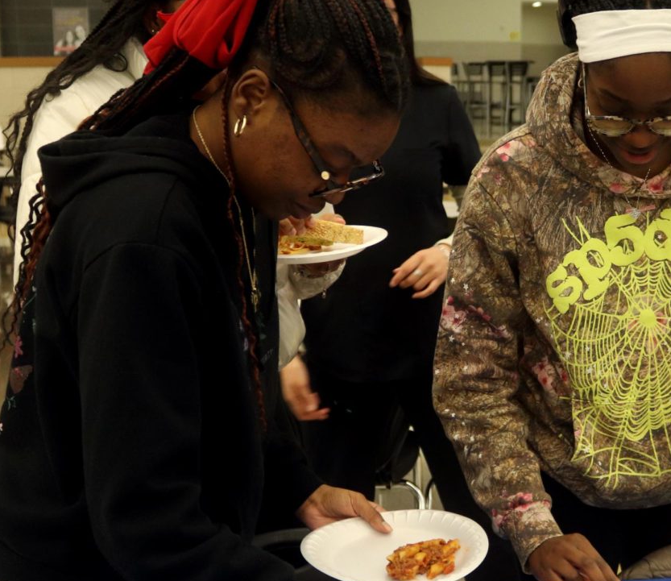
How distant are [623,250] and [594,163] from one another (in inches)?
4.9

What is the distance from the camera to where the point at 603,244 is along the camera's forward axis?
145 centimetres

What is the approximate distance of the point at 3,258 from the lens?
8.55 meters

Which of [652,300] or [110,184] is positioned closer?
[110,184]

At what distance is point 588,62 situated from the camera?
1.37 m

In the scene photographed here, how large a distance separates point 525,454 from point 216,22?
77cm

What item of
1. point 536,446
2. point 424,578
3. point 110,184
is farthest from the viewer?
point 536,446

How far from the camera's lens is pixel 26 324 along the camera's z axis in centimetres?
103

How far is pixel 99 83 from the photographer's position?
1738 millimetres

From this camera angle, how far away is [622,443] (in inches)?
57.5

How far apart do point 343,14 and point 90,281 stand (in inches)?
13.1

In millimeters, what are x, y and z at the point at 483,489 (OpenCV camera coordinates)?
(211, 283, 1485)

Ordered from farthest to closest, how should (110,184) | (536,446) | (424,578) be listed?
1. (536,446)
2. (424,578)
3. (110,184)

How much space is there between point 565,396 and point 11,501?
79 cm

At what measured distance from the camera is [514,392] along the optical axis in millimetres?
1530

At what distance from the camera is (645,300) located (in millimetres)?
1440

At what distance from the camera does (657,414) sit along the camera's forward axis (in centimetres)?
146

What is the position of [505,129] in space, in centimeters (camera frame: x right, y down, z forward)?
(232, -220, 1444)

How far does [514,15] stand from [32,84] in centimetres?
836

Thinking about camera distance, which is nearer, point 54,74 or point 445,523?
point 445,523

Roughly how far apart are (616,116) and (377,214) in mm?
1119

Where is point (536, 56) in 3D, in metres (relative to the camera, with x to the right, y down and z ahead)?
(3.12, -3.63, 16.39)
